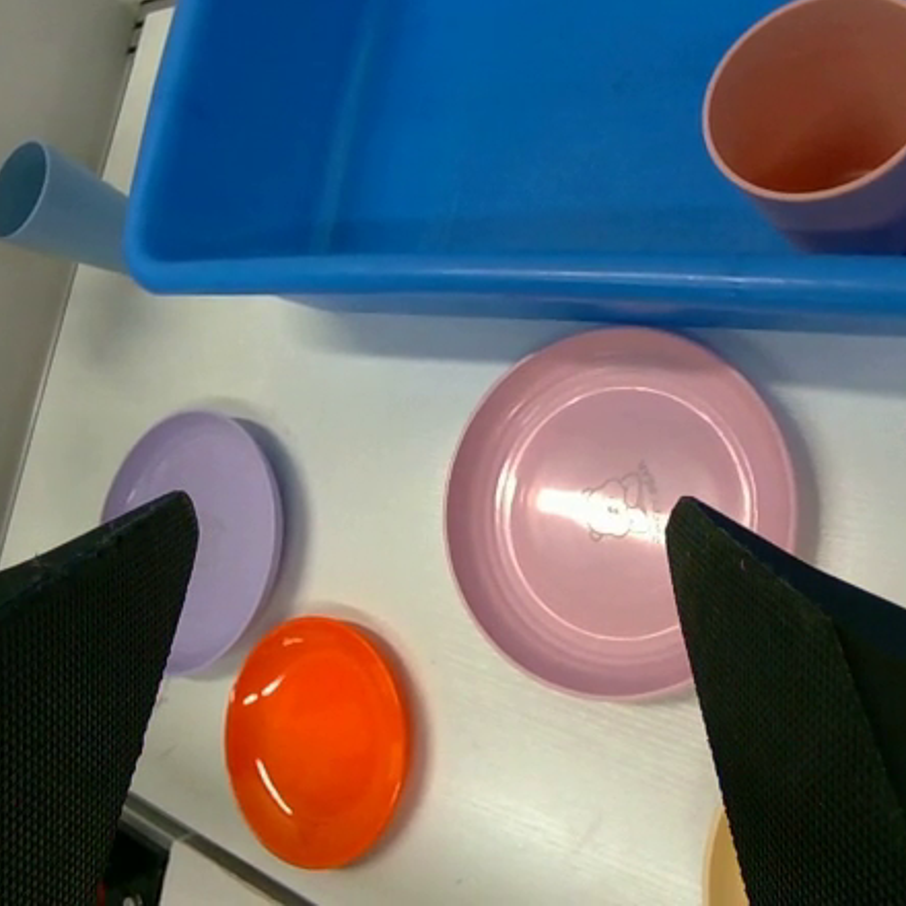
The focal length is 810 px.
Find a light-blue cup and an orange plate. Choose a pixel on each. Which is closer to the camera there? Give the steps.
Light-blue cup: pixel (52, 206), depth ≈ 62.4 cm
Orange plate: pixel (316, 729), depth ≈ 52.0 cm
Comparison: 52.0 < 62.4
Answer: orange plate
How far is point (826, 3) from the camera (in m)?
0.315
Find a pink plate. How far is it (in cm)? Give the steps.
Position in the image: (614, 423)
Edges: (501, 649), (724, 363)
Apparent size = √((724 - 501)² + (649 - 363)²) = 363 px
True size ≈ 19.9 cm
Distance from the camera = focal length × true size / apparent size = 810 × 19.9 / 363 = 44.4 cm
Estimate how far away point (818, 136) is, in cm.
38.0
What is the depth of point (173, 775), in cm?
58.7
